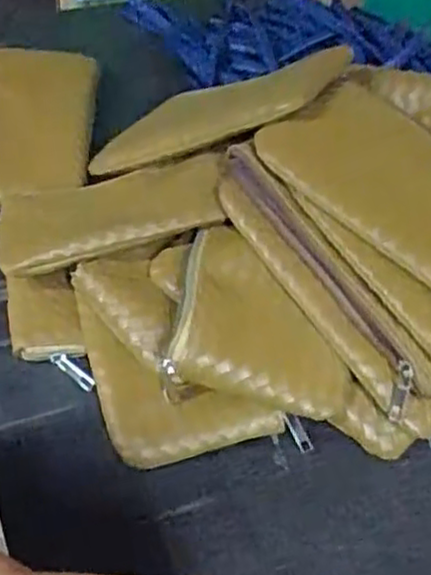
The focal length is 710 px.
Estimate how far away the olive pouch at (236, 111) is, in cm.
55.3
